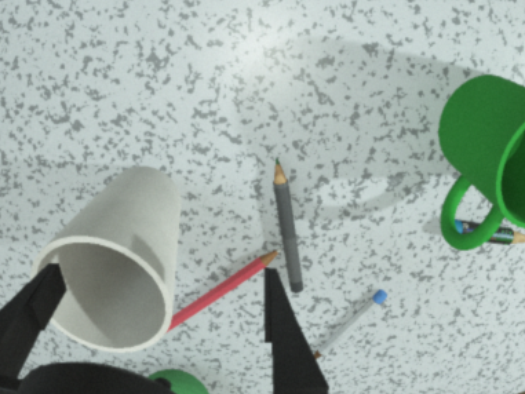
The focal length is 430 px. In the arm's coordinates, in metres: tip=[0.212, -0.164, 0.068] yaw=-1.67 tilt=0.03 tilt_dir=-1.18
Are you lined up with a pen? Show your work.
Pen: pixel (287, 229)
Spot straight below the gripper: (191, 172)
Gap right in the picture ≈ 0.061 m
Gap up in the picture ≈ -0.037 m
Picture right, in the arm's axes = (cos(yaw), sin(yaw)) = (cos(-1.67), sin(-1.67)) = (-0.099, -0.995)
Picture up, in the arm's axes = (-sin(yaw), cos(yaw)) = (0.995, -0.099)
Move = gap right * picture right + gap up * picture up = 0.061 * (-0.099, -0.995) + (-0.037) * (0.995, -0.099) = (-0.043, -0.057) m
Goal = tip + move = (0.212, -0.164) + (-0.043, -0.057) = (0.169, -0.221) m
Length of the move = sqrt((-0.043)^2 + (-0.057)^2) = 0.071 m
Lined up (within 0.02 m)? 0.071 >= 0.02, so no
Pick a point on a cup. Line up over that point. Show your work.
Cup: pixel (108, 277)
Spot straight below the gripper: (191, 172)
Gap right in the picture ≈ -0.046 m
Gap up in the picture ≈ -0.041 m
Picture right, in the arm's axes = (cos(yaw), sin(yaw)) = (cos(-1.67), sin(-1.67)) = (-0.099, -0.995)
Picture up, in the arm's axes = (-sin(yaw), cos(yaw)) = (0.995, -0.099)
Move = gap right * picture right + gap up * picture up = -0.046 * (-0.099, -0.995) + (-0.041) * (0.995, -0.099) = (-0.036, 0.050) m
Goal = tip + move = (0.212, -0.164) + (-0.036, 0.050) = (0.176, -0.114) m
Length of the move = sqrt((-0.036)^2 + 0.050^2) = 0.062 m
Lined up to begin with (within 0.02 m)? 0.062 >= 0.02, so no
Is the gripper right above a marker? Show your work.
Marker: pixel (499, 236)
Spot straight below the gripper: (191, 172)
Gap right in the picture ≈ 0.218 m
Gap up in the picture ≈ -0.052 m
Picture right, in the arm's axes = (cos(yaw), sin(yaw)) = (cos(-1.67), sin(-1.67)) = (-0.099, -0.995)
Picture up, in the arm's axes = (-sin(yaw), cos(yaw)) = (0.995, -0.099)
Move = gap right * picture right + gap up * picture up = 0.218 * (-0.099, -0.995) + (-0.052) * (0.995, -0.099) = (-0.073, -0.212) m
Goal = tip + move = (0.212, -0.164) + (-0.073, -0.212) = (0.139, -0.376) m
Length of the move = sqrt((-0.073)^2 + (-0.212)^2) = 0.224 m
Lined up (within 0.02 m)? 0.224 >= 0.02, so no
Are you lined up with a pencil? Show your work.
Pencil: pixel (222, 288)
Spot straight below the gripper: (191, 172)
Gap right in the picture ≈ 0.015 m
Gap up in the picture ≈ -0.085 m
Picture right, in the arm's axes = (cos(yaw), sin(yaw)) = (cos(-1.67), sin(-1.67)) = (-0.099, -0.995)
Picture up, in the arm's axes = (-sin(yaw), cos(yaw)) = (0.995, -0.099)
Move = gap right * picture right + gap up * picture up = 0.015 * (-0.099, -0.995) + (-0.085) * (0.995, -0.099) = (-0.086, -0.007) m
Goal = tip + move = (0.212, -0.164) + (-0.086, -0.007) = (0.126, -0.171) m
Length of the move = sqrt((-0.086)^2 + (-0.007)^2) = 0.086 m
Lined up (within 0.02 m)? 0.086 >= 0.02, so no
